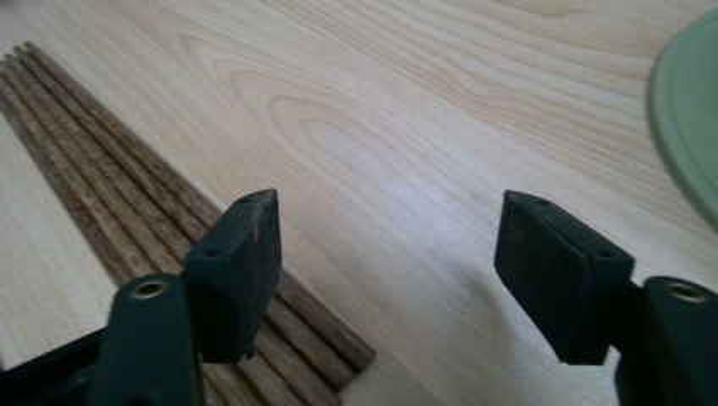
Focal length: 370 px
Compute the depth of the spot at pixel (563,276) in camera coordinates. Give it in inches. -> 2.8 in
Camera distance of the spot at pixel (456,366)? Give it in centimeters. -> 10.3 cm
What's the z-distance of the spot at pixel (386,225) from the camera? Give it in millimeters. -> 127 mm
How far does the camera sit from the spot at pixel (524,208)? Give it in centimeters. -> 8.5 cm
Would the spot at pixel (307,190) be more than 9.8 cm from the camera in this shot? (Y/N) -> Y
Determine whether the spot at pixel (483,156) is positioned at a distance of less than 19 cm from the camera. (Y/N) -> Y
